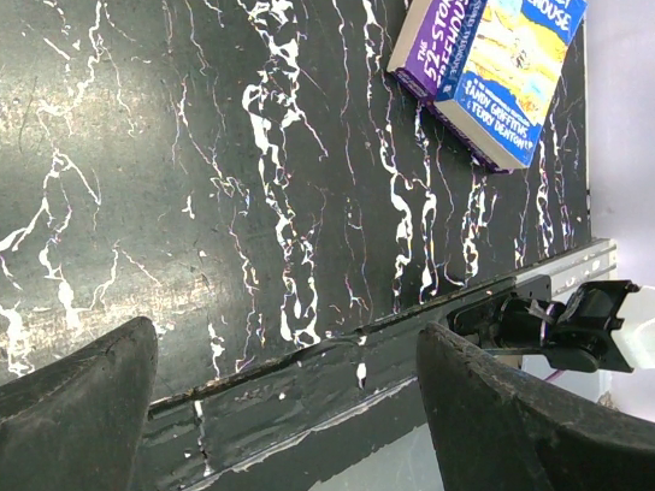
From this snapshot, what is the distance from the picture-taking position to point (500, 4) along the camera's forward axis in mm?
509

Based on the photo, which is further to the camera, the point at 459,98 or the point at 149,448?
the point at 459,98

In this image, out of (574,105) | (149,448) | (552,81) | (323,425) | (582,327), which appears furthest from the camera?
(574,105)

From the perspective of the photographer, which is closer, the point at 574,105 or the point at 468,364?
the point at 468,364

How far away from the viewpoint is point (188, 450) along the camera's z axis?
0.376 m

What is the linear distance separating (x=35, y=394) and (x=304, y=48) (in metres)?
0.387

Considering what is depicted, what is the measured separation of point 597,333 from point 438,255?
16.3 centimetres

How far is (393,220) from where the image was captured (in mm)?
502

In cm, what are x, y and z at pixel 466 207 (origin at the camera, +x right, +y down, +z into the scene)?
(14.9, -4.0, 57.4)

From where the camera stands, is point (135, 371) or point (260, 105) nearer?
point (135, 371)

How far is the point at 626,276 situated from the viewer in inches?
31.61

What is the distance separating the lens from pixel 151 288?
1.149 ft

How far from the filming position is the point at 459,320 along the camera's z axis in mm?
564

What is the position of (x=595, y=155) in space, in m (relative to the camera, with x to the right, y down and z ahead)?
(0.380, -0.127, 0.768)

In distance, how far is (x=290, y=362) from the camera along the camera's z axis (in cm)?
43.2

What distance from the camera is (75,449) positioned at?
9.1cm

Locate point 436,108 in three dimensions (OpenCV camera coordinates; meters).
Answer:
(0.105, -0.132, 0.518)

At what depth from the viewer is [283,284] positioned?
42.3cm

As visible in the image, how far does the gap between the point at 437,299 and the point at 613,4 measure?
497mm

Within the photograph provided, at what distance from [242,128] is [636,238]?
64.7 cm

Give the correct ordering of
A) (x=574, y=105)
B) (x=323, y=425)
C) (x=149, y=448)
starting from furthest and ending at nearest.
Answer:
1. (x=574, y=105)
2. (x=323, y=425)
3. (x=149, y=448)

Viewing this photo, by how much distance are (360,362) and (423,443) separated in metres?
0.140

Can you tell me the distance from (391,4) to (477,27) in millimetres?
81
